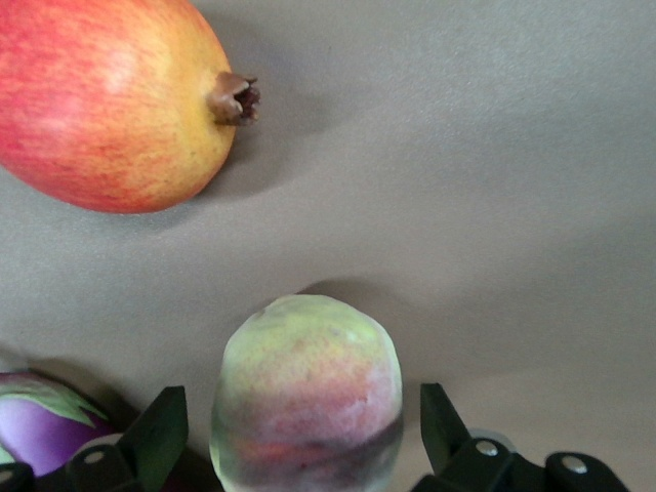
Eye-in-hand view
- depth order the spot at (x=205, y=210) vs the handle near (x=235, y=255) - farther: not in the image
